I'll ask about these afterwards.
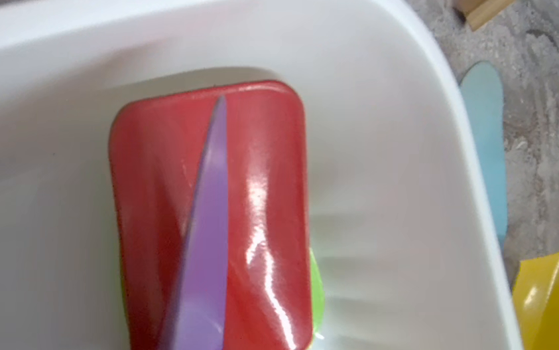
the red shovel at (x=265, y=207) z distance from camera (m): 0.133
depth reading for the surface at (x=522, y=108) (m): 0.309
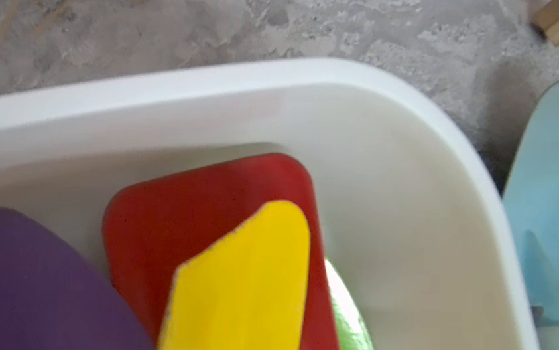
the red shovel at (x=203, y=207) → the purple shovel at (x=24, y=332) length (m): 0.059
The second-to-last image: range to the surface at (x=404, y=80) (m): 0.134
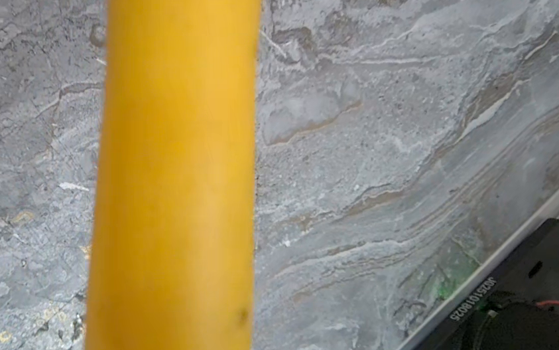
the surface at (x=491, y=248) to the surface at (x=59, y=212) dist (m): 0.302
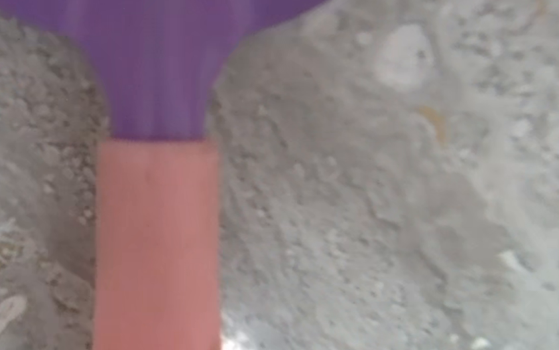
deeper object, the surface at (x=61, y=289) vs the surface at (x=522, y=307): surface at (x=522, y=307)
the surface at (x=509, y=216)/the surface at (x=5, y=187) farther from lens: surface at (x=509, y=216)
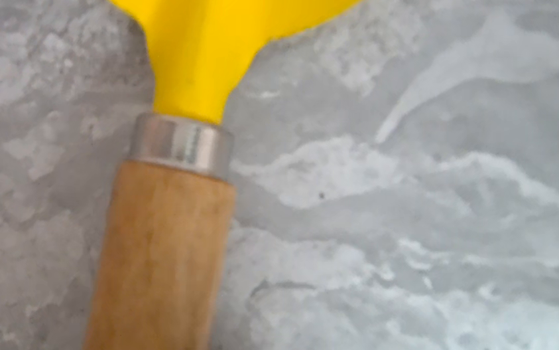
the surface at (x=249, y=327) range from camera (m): 0.093
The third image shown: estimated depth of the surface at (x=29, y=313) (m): 0.177
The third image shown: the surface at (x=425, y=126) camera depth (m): 0.313
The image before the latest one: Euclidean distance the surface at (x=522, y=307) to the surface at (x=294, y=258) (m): 0.058
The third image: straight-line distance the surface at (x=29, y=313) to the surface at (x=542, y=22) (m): 0.371
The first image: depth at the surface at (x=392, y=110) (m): 0.140
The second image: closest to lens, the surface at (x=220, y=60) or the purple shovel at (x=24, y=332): purple shovel at (x=24, y=332)
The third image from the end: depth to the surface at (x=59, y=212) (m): 0.182
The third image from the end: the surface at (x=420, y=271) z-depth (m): 0.325
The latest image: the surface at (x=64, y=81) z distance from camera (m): 0.083
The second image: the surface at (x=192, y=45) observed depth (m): 0.161
